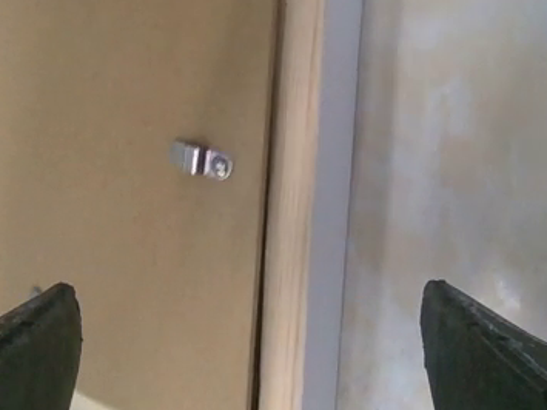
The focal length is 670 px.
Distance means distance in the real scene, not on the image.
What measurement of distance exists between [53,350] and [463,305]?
7.8 cm

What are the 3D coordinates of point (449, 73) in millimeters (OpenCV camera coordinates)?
(45, -34, 172)

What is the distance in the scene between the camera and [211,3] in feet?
0.609

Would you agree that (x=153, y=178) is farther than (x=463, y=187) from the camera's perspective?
Yes

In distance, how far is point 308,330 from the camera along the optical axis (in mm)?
186

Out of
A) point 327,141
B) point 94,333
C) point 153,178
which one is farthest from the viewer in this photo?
point 94,333

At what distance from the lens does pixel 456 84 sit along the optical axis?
171mm

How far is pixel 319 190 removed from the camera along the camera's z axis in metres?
0.180

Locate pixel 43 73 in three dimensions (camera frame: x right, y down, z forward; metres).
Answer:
(-0.082, -0.047, 0.236)

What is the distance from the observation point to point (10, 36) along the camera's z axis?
0.807 ft

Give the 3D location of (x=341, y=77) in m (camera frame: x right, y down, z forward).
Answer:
(0.018, -0.034, 0.180)

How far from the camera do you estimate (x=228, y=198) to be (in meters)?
0.189

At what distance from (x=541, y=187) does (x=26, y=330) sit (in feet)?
0.397

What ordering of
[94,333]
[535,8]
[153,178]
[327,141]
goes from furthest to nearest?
[94,333]
[153,178]
[327,141]
[535,8]

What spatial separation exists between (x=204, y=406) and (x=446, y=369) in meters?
0.093

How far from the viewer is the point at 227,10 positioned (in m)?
0.182

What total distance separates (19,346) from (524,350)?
8.1 centimetres

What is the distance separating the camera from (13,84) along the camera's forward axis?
0.247 metres

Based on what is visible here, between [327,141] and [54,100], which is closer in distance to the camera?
[327,141]

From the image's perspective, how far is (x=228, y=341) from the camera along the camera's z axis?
0.191m

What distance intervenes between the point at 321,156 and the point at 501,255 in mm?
53

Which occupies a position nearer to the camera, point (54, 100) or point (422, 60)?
point (422, 60)

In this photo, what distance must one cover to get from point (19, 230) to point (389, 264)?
14.4 cm
